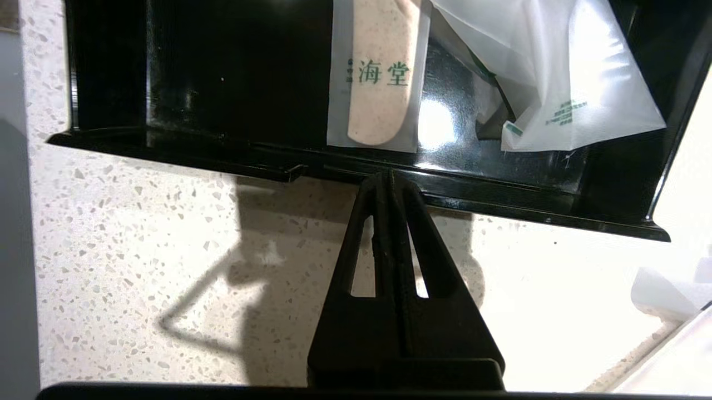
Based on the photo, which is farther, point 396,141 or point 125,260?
point 125,260

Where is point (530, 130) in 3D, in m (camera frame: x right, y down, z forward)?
(0.064, -0.028, 0.132)

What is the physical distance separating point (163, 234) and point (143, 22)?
0.334 ft

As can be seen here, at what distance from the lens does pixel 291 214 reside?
182 mm

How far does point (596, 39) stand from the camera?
123 millimetres

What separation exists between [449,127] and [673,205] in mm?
117

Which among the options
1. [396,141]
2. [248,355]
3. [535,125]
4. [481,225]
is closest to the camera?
[535,125]

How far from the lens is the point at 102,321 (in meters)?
0.203

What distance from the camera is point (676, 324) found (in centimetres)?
18.3

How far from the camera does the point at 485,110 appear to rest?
16.3cm

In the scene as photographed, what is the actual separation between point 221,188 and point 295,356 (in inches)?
4.02

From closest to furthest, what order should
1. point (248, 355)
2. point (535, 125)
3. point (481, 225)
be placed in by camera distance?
point (535, 125) < point (481, 225) < point (248, 355)

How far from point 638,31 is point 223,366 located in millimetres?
260

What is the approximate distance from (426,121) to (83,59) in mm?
141

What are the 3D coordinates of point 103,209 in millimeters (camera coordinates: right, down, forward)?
(-131, 1, 185)

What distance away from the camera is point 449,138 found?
168mm

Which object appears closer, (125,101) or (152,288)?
(125,101)

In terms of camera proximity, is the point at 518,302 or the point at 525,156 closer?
the point at 525,156

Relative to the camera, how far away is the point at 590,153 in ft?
0.540

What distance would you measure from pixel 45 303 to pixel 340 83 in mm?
206

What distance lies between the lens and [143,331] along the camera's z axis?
0.203 m

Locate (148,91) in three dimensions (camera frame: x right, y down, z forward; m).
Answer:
(-0.100, -0.055, 0.172)

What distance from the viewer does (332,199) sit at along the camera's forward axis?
17.9 centimetres
